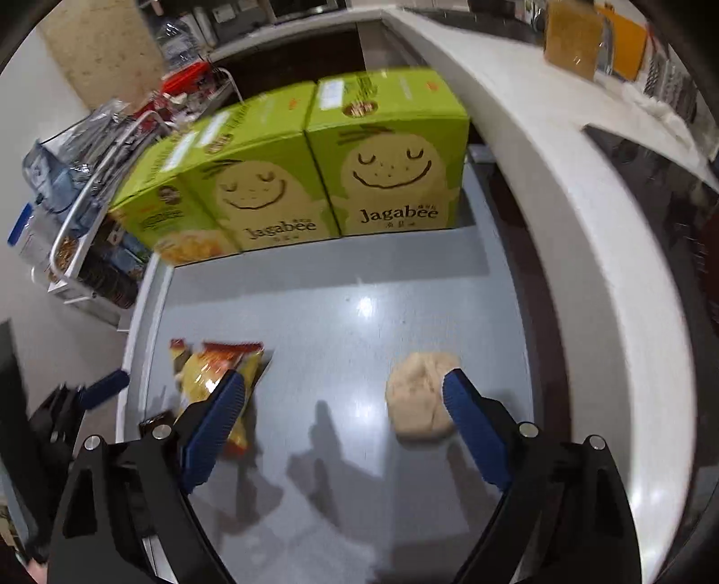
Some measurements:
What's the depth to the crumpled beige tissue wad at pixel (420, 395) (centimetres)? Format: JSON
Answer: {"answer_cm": 15.7}
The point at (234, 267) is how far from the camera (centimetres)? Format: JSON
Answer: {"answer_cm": 26.0}
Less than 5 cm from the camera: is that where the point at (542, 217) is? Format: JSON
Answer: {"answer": false}
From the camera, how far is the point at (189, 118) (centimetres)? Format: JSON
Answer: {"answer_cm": 60.3}
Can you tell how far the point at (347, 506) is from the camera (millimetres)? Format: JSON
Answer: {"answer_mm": 154}
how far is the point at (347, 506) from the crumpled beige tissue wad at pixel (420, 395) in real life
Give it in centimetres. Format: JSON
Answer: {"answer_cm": 9.7}
